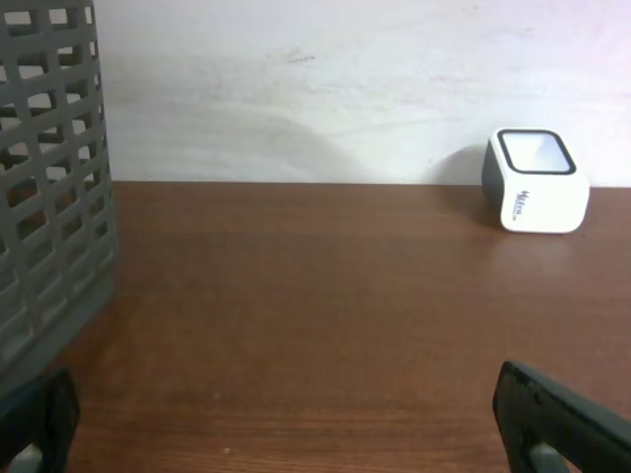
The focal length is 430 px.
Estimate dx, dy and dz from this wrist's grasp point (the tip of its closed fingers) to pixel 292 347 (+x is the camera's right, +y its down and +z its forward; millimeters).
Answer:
(-13, 56, 250)

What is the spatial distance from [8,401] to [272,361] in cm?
26.9

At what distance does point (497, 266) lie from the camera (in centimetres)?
45.5

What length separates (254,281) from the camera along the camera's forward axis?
1.380 feet

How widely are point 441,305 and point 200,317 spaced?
0.713 ft

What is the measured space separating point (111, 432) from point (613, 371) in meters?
0.366

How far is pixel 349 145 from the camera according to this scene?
0.617 meters

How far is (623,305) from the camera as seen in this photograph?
405mm

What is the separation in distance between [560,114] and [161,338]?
571 millimetres

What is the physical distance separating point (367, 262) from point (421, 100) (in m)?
0.262

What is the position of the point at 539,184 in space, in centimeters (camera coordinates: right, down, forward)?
(24.9, -5.8, 48.8)

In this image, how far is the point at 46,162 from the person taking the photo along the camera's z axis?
0.883ft

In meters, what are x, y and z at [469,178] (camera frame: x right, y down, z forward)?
(0.222, -0.085, 0.632)

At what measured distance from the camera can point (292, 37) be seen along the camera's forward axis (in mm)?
554

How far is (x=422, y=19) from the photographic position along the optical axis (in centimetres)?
54.0

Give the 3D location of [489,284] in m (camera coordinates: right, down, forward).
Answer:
(0.169, 0.047, 0.427)

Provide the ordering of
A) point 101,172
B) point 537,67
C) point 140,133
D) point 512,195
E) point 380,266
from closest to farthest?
point 101,172, point 380,266, point 512,195, point 537,67, point 140,133

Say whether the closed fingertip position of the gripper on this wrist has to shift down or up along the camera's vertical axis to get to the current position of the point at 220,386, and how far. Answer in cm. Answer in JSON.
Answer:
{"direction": "down", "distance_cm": 7.6}

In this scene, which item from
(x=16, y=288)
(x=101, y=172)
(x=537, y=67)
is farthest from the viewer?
(x=537, y=67)

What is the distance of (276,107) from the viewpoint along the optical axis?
1.955 feet

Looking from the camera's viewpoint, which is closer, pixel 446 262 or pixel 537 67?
pixel 446 262

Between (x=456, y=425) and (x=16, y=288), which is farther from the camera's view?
(x=456, y=425)

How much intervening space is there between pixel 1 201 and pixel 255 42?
16.22 inches

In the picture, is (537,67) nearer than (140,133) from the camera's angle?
Yes

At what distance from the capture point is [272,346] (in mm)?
344

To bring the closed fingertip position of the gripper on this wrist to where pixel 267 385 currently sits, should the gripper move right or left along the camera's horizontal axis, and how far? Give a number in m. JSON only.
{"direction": "left", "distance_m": 0.029}

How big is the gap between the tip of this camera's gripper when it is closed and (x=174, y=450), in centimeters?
21.2
